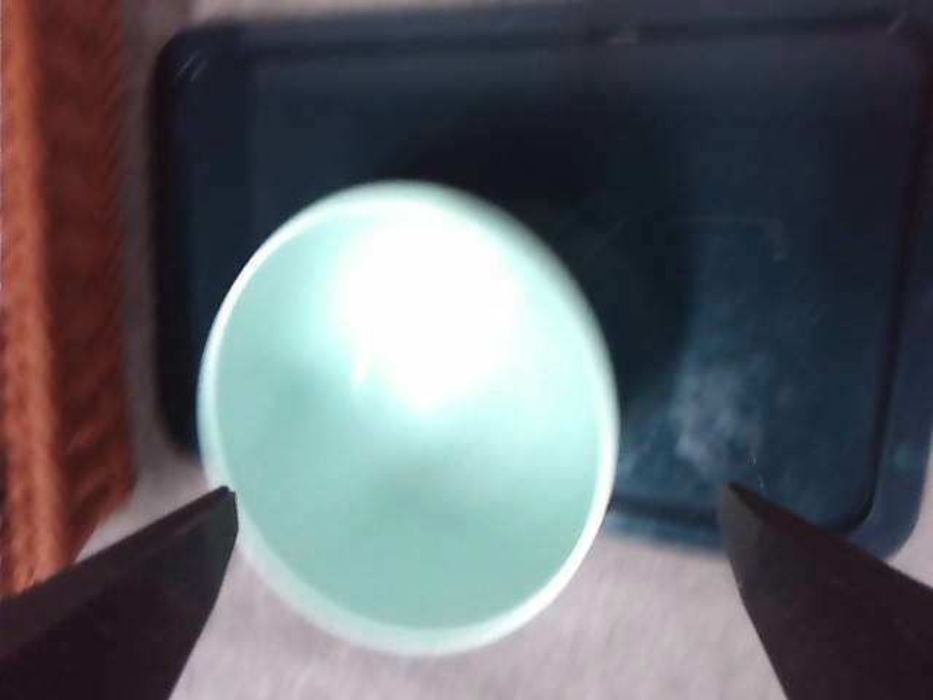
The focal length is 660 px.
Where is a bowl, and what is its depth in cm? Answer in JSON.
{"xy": [410, 423], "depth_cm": 23.6}
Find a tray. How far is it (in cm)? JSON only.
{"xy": [758, 292], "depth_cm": 19.2}
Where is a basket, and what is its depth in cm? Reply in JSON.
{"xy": [59, 292], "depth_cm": 21.9}
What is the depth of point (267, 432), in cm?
20.9
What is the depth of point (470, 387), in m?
0.227
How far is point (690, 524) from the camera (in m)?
0.208
